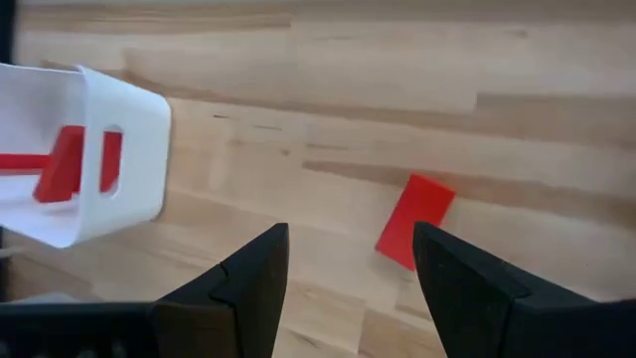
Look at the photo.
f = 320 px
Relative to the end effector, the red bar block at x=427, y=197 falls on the right.
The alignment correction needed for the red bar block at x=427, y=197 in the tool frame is 59 mm right and 31 mm down.
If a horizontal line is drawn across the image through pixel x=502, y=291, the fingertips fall above it.
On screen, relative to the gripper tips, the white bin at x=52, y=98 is higher.
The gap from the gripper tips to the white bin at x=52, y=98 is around 416 mm.
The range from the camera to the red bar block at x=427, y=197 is 217 mm.
